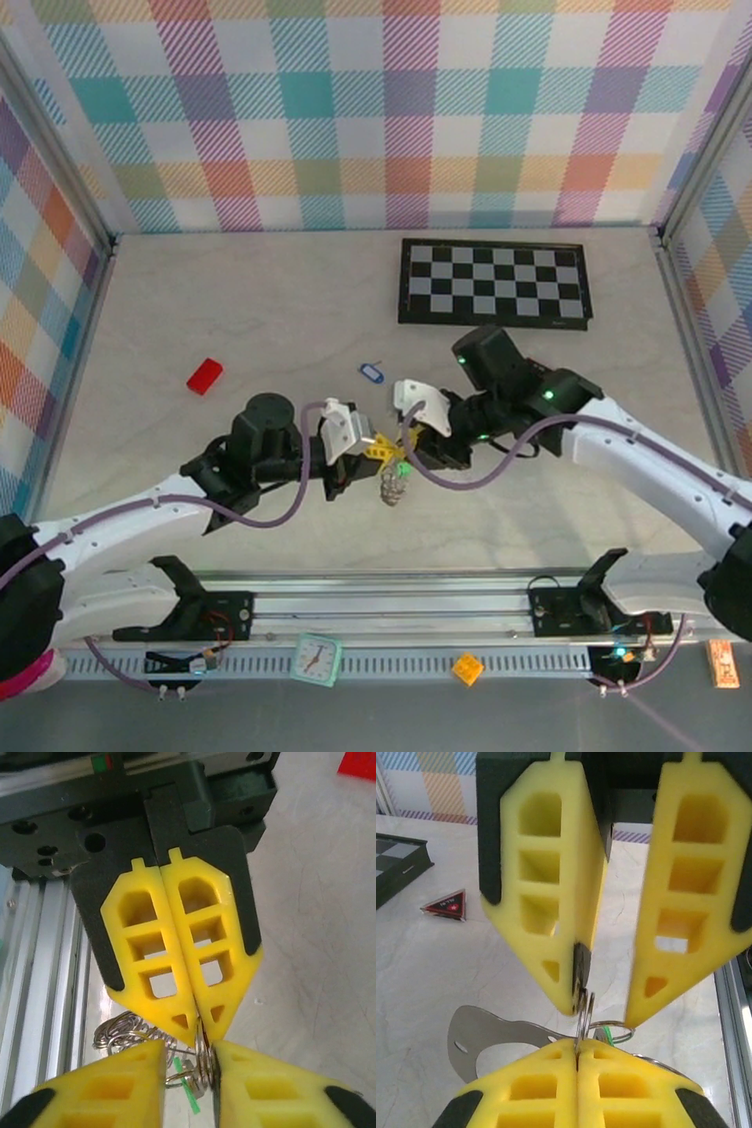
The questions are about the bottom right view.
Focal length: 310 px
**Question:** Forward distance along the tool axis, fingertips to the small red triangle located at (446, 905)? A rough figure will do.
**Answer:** 33cm

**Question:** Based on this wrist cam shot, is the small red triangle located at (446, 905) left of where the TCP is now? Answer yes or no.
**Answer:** yes

